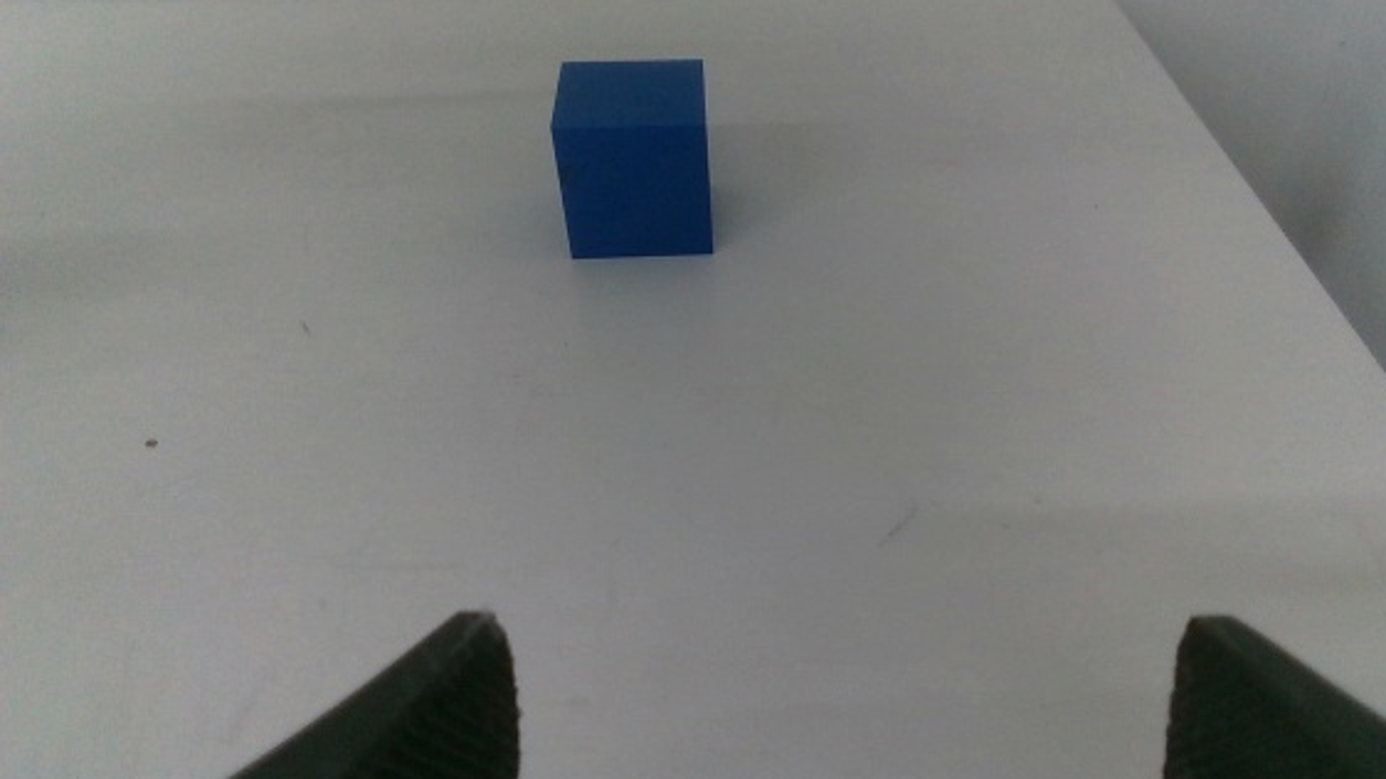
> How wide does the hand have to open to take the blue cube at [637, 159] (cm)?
5.0
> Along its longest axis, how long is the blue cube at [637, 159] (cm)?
7.0
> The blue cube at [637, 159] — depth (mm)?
371
